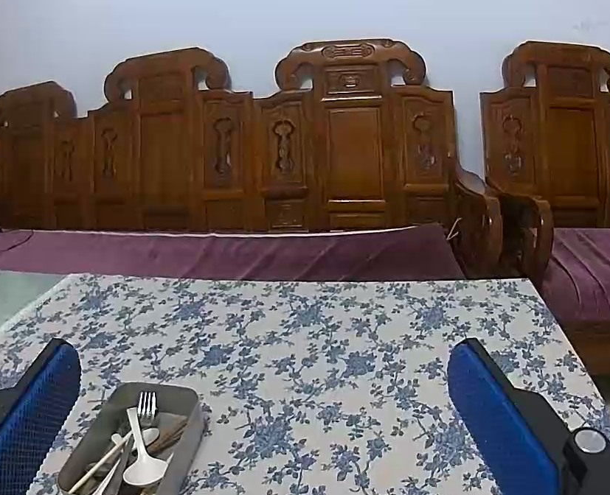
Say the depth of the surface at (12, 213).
Depth: 1777 mm.
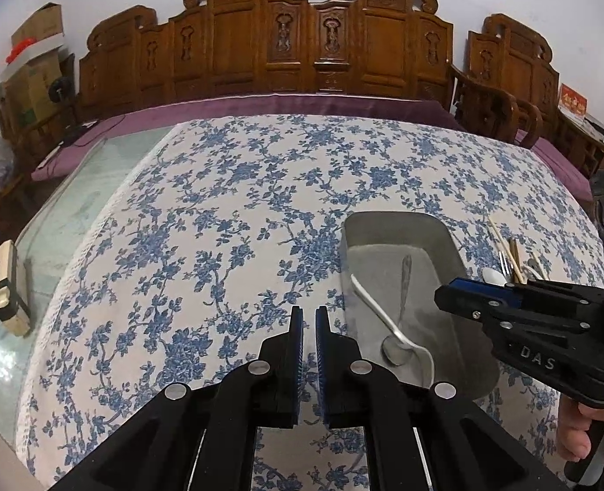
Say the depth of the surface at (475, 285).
Depth: 168 mm.
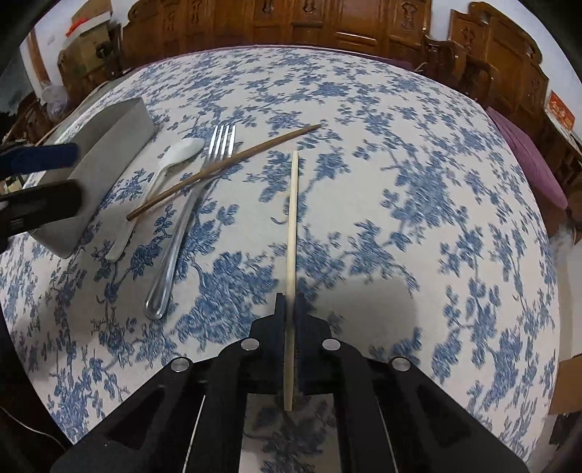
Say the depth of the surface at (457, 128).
Depth: 239 mm.
